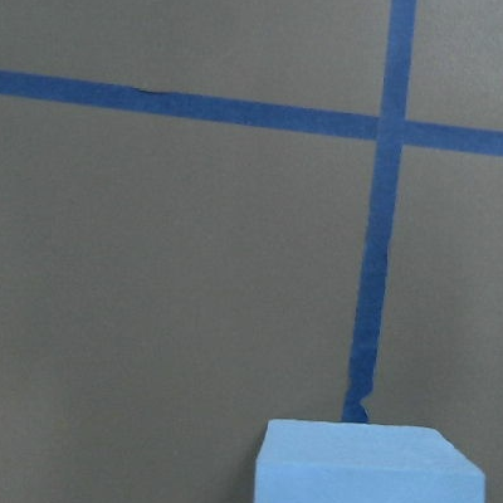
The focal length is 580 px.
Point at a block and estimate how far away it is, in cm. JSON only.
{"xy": [333, 480], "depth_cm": 14.6}
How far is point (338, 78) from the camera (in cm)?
22.8
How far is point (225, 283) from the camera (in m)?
0.218
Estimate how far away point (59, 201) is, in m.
0.223
